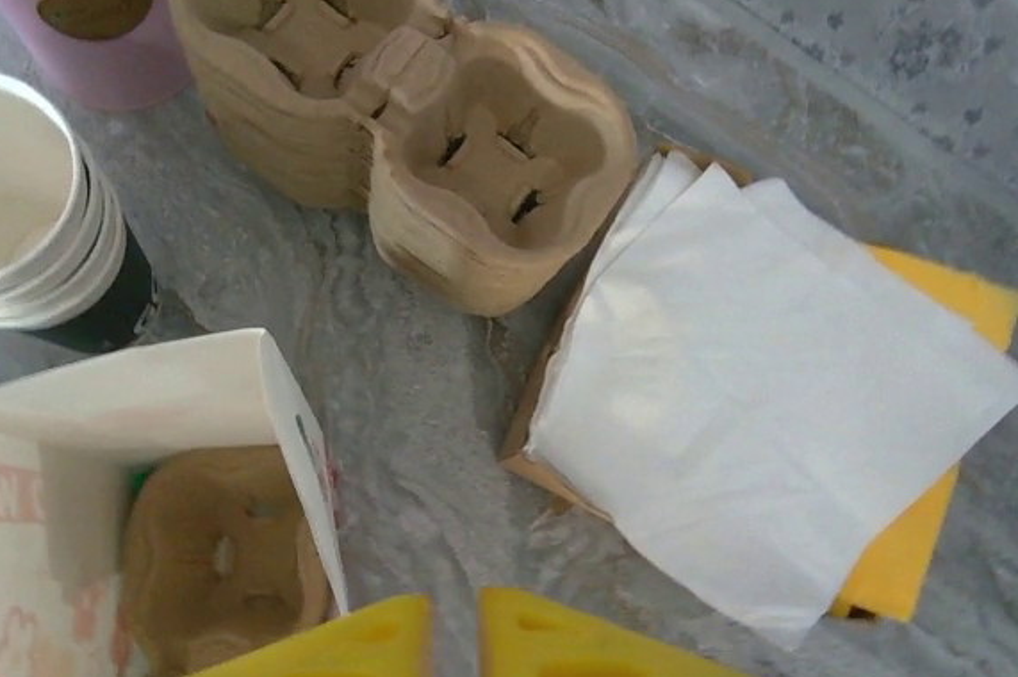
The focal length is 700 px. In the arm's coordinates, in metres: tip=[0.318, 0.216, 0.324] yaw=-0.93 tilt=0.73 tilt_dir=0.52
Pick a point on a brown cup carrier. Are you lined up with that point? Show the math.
Brown cup carrier: pixel (485, 154)
Spot straight below the gripper: (395, 578)
Offset right in the image ~ 0.040 m
Offset up in the image ~ 0.203 m
Image right, in the arm's axes = (cos(yaw), sin(yaw)) = (cos(-0.93), sin(-0.93)) = (0.598, -0.802)
Image up, in the arm's axes = (-sin(yaw), cos(yaw)) = (0.802, 0.598)
Move = offset right * image right + offset up * image up = 0.040 * (0.598, -0.802) + 0.203 * (0.802, 0.598) = (0.187, 0.089) m
Target = tip + move = (0.318, 0.216) + (0.187, 0.089) = (0.505, 0.305) m
Distance to move = sqrt(0.187**2 + 0.089**2) = 0.207 m
Lined up (within 0.02 m)? 0.207 >= 0.02, so no
